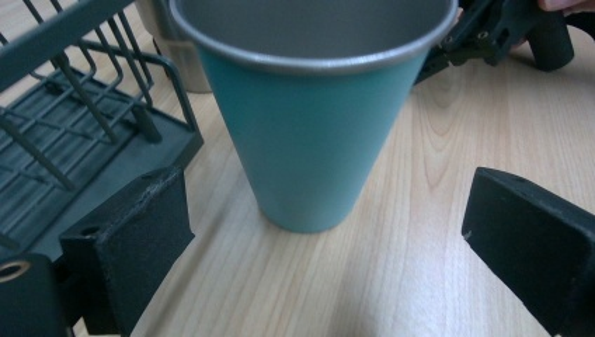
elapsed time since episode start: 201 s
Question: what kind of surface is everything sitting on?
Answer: It's a light wood-grain tabletop.

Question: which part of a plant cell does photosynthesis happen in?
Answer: The chloroplasts

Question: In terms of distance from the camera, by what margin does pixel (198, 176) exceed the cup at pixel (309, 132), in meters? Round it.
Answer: 0.10 meters

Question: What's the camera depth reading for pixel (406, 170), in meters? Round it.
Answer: 0.19 meters

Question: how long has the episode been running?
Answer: It has been running for 201 s.

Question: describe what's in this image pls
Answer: A teal cup with a metallic rim stands between two black gripper fingers, with a dark green wire rack on the left, part of a metallic container behind it, and some black equipment and part of a hand at the top right.

